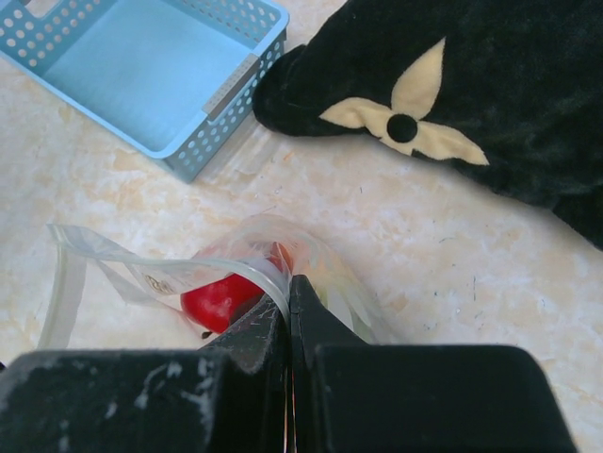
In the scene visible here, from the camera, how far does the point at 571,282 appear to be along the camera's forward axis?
361mm

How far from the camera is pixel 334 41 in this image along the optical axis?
1.047ft

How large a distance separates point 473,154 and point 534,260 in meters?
0.13

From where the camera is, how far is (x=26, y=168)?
440 mm

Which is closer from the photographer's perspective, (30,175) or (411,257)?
(411,257)

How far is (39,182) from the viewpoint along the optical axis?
43.3 cm

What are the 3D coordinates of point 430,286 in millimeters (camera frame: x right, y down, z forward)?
(129, 57, 368)

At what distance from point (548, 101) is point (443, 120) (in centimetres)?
8.0

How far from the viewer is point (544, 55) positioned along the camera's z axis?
0.26 m

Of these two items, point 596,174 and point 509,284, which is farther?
point 509,284

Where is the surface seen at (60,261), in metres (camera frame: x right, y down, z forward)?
(-0.262, 0.035, 0.398)

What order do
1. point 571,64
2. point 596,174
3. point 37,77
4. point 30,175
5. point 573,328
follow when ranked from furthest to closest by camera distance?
point 30,175, point 37,77, point 573,328, point 596,174, point 571,64

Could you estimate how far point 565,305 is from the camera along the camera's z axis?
0.35 meters

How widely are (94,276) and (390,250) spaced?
316 millimetres

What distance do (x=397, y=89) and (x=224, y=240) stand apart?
0.22m

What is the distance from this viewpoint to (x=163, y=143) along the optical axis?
0.43 m

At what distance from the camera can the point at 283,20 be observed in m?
0.38
